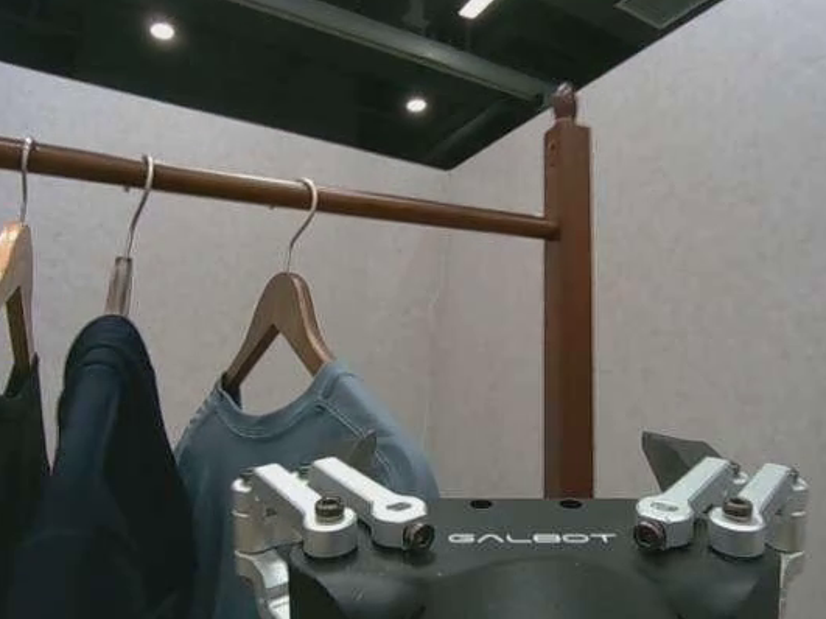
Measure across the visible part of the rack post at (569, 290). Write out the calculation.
Actual size ~ 4.3 cm
Opposite edges: (545, 290), (591, 290)
Apparent size = 591 - 545 = 46 px
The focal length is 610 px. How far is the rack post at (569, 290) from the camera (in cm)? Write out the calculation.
Distance from the camera = focal length * actual size / apparent size = 610 * 4.3 / 46 = 57.0 cm
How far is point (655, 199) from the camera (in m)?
1.578
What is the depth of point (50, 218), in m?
1.858
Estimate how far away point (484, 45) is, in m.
4.348
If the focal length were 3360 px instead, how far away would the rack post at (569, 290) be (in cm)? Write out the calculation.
Distance from the camera = focal length * actual size / apparent size = 3360 * 4.3 / 46 = 314.1 cm
